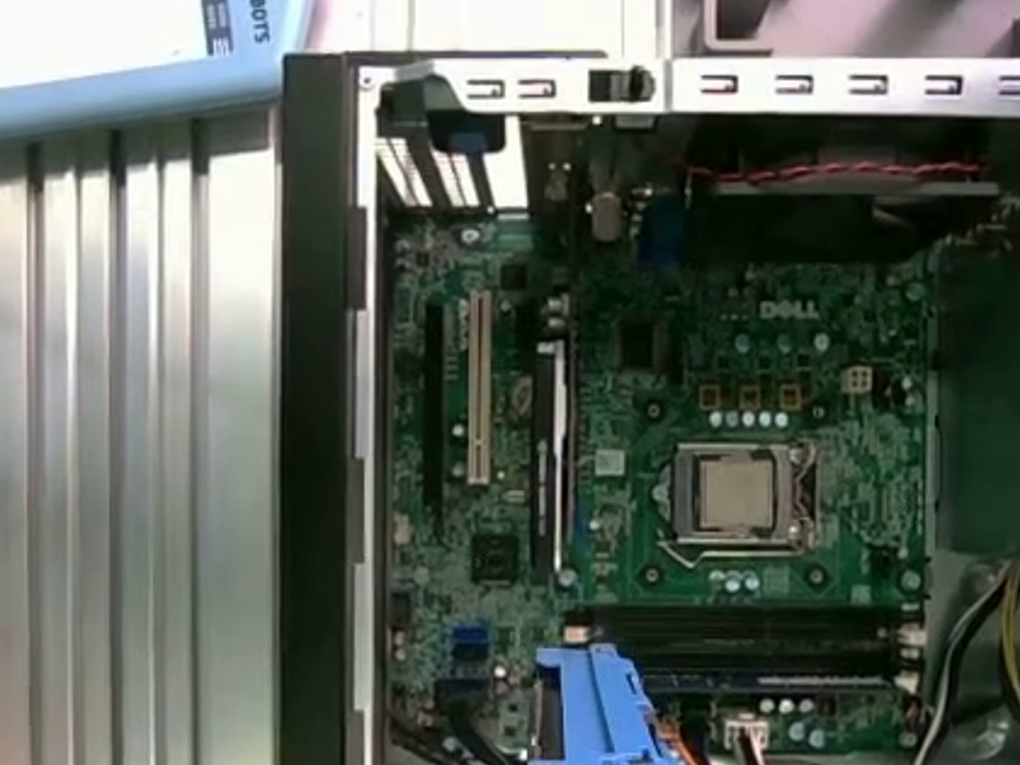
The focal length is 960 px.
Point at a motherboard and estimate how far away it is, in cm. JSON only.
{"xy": [661, 462], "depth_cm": 43.7}
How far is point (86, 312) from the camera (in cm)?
45.8
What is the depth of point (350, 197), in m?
0.285
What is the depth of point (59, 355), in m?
0.459
